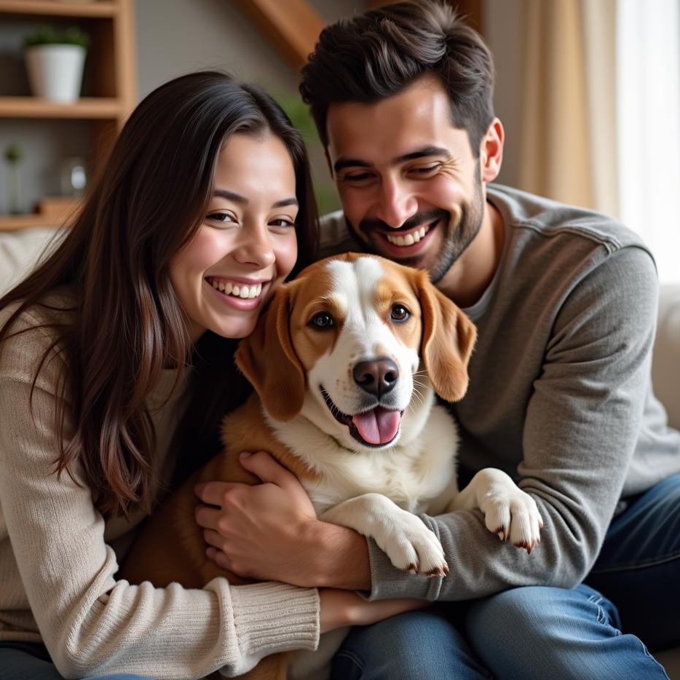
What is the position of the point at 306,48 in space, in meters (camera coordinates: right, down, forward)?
(-0.17, -1.49, 4.58)

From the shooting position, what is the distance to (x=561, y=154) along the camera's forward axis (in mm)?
3922

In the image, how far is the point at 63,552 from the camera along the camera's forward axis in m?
1.54

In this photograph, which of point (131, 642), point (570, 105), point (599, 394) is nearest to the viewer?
point (131, 642)

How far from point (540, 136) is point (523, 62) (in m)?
0.35

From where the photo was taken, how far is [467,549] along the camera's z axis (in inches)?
64.7

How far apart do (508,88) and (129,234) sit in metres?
3.36

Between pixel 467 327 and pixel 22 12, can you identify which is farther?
pixel 22 12

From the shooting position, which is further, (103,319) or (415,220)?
(415,220)

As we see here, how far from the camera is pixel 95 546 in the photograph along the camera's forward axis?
5.22ft

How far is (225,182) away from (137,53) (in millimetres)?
3297

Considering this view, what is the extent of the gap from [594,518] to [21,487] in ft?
3.48

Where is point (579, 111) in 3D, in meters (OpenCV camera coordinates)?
(1.05, -1.00, 3.93)

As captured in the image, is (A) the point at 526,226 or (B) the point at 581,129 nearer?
(A) the point at 526,226

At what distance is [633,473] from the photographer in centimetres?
208

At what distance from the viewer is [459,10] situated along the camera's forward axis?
486cm

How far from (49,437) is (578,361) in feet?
3.41

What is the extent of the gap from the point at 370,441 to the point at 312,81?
90cm

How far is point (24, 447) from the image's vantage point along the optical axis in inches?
61.2

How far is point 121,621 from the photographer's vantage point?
1.54 meters

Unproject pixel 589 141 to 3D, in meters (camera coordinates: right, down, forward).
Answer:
(1.06, -0.85, 3.84)

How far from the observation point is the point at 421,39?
6.51 feet

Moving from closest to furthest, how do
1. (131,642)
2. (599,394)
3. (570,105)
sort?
(131,642)
(599,394)
(570,105)
